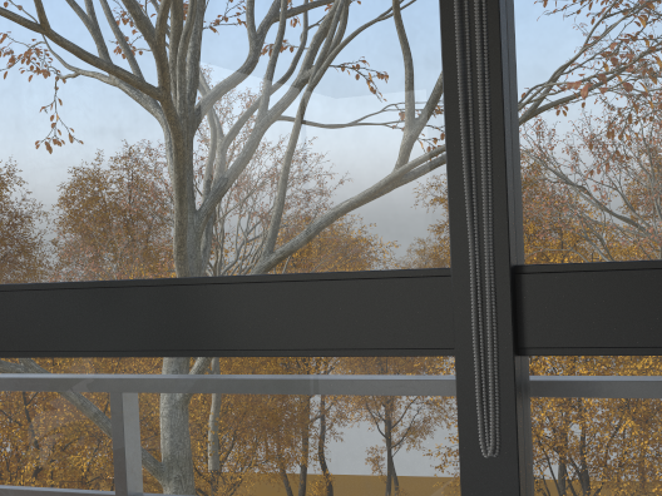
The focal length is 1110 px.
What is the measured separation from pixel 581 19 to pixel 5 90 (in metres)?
1.71

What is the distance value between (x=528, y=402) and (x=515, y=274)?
341cm

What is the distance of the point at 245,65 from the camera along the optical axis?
14523 millimetres

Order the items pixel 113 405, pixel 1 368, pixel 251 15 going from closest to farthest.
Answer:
pixel 113 405
pixel 1 368
pixel 251 15

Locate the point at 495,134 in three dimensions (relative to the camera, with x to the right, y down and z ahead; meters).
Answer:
(0.17, -0.11, 1.13)

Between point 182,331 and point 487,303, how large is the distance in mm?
371

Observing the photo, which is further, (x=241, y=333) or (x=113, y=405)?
(x=113, y=405)

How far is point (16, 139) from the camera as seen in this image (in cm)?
343

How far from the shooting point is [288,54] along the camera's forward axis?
3.27 metres

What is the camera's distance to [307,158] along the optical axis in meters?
3.21

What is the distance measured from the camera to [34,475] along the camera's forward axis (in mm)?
35986

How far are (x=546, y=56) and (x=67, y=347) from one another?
200cm

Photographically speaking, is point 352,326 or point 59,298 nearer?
point 352,326

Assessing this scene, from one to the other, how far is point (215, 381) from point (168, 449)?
882cm

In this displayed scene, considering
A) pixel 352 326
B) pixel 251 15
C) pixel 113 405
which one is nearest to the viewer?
pixel 352 326

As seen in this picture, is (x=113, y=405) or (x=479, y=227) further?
(x=113, y=405)

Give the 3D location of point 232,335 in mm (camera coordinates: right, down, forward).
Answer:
(-113, 100, 1268)

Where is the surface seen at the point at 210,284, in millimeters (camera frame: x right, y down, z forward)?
(-140, 43, 1278)

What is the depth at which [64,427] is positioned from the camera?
3209cm

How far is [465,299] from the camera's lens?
115 centimetres

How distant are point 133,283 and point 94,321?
71 millimetres

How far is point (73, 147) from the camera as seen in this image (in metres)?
3.40

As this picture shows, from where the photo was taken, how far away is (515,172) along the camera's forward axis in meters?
4.77
